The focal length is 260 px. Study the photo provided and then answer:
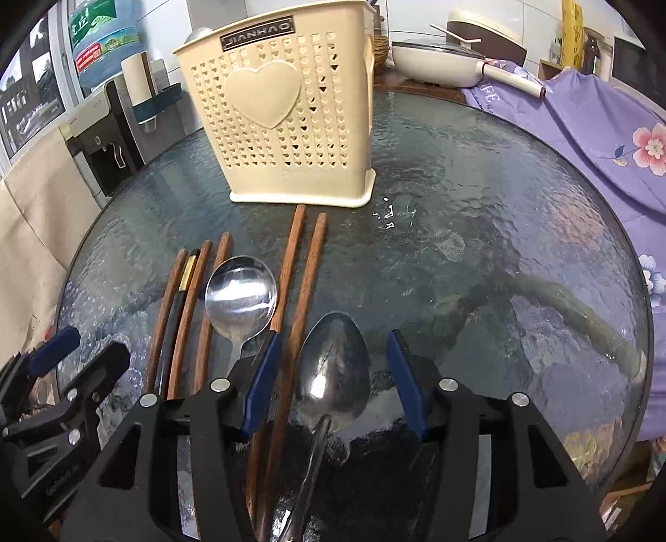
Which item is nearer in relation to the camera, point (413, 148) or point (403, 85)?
point (413, 148)

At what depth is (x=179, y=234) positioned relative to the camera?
0.21m

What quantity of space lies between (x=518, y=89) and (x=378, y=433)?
76.6 centimetres

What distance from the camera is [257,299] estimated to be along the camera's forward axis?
0.14m

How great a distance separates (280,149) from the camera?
173 mm

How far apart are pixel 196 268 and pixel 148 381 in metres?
0.09

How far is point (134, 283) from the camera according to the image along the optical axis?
177 millimetres

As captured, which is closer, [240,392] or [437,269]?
[240,392]

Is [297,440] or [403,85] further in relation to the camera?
[403,85]

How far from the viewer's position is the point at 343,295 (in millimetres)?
152

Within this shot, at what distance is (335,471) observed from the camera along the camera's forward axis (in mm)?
90

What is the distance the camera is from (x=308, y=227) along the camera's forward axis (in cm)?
19.2

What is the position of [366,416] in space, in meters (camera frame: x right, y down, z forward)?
(0.016, 0.070, 0.107)

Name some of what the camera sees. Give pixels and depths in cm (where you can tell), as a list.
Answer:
- oval steel spoon [333, 371]: 10.0 cm
- round spoon [242, 292]: 13.4 cm
- white pan [441, 58]
- purple flowered cloth [583, 125]

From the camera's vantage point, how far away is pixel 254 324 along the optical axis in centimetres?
13.4

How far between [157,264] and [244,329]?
0.12m

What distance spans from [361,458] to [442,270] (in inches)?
4.78

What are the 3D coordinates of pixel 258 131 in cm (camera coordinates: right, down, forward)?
(-5.5, -10.1, 16.3)
